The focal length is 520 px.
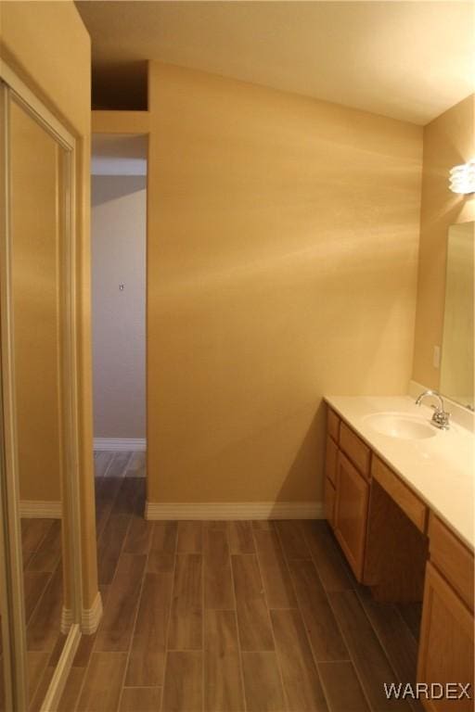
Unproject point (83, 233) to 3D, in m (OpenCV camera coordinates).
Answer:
(-0.59, -0.47, 2.02)

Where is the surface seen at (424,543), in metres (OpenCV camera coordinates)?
(0.86, 0.86, 2.41)

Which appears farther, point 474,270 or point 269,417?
point 269,417

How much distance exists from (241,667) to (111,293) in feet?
10.2

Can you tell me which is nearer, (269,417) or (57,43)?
(57,43)

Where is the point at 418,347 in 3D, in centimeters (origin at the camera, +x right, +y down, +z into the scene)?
(107, -5, 309)

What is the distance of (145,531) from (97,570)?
0.45 metres

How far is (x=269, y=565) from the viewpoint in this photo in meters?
2.72

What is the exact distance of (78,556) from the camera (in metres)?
2.08

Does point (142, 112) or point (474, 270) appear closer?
point (474, 270)

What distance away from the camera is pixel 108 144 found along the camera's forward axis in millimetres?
3129

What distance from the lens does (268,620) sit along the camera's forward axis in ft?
7.52

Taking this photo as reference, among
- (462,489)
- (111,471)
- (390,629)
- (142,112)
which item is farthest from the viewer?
(111,471)

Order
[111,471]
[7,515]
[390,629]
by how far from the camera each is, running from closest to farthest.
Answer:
[7,515] → [390,629] → [111,471]

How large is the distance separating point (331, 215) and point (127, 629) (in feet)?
7.80

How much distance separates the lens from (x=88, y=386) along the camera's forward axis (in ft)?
6.89

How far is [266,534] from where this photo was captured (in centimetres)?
306

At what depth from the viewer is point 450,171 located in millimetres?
2598

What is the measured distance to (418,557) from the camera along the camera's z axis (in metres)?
2.42

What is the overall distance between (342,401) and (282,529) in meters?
0.85

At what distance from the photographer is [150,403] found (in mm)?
3115

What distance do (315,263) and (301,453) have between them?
1159 mm

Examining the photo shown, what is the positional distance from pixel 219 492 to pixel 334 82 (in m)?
2.39
